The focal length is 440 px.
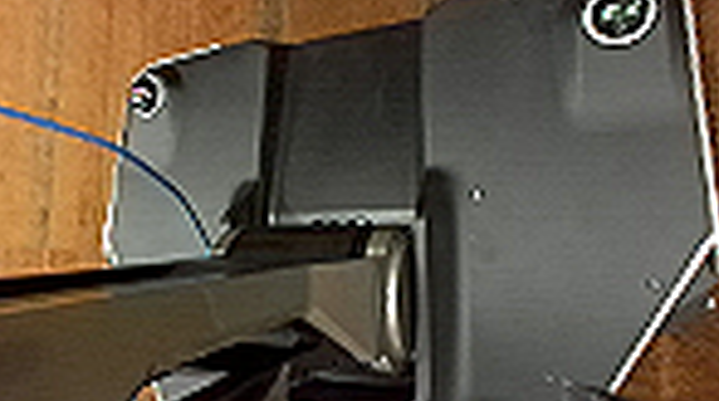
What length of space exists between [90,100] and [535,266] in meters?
1.034

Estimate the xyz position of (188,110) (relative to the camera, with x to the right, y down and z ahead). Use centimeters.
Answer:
(-21.3, -11.3, 55.1)

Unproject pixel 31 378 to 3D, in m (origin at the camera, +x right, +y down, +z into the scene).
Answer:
(-0.093, 0.051, 0.125)

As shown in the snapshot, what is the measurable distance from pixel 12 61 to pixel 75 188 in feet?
1.405

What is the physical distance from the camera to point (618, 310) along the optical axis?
1.135ft

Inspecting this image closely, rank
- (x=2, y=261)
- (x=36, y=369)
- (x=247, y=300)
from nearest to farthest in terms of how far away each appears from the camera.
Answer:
(x=36, y=369) → (x=247, y=300) → (x=2, y=261)

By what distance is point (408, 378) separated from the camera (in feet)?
1.261

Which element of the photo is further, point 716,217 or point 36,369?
point 716,217

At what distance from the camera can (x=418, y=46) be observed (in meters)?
0.461

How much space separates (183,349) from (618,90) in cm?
38.4

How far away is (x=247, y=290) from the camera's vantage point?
8.50 inches

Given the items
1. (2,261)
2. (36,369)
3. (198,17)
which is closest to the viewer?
(36,369)

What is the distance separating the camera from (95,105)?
1.004 metres

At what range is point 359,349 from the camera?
0.304m

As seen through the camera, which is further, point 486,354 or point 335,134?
point 335,134

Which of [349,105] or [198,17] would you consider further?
[198,17]

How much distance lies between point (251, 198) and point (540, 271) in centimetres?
30.3

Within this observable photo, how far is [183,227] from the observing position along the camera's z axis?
1.733ft

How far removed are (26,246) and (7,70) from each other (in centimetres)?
46.6

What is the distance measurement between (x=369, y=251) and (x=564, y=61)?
248 mm

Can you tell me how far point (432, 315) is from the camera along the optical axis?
372 mm

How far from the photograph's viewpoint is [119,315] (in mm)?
155

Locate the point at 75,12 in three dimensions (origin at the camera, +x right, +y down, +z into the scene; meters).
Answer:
(-0.677, -0.451, 1.056)
